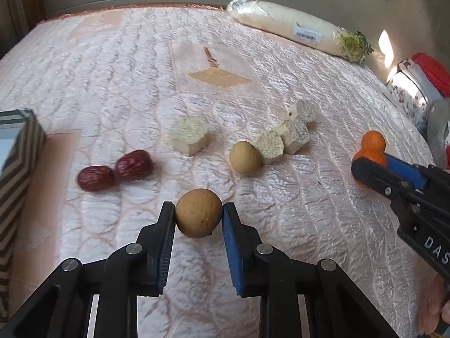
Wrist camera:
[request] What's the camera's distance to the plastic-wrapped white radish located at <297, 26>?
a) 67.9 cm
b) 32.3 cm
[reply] b
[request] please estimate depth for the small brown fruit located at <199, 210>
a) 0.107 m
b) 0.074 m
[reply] a
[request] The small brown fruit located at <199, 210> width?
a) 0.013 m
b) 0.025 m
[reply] b
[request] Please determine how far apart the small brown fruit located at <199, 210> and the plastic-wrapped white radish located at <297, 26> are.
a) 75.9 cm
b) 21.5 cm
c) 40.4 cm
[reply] c
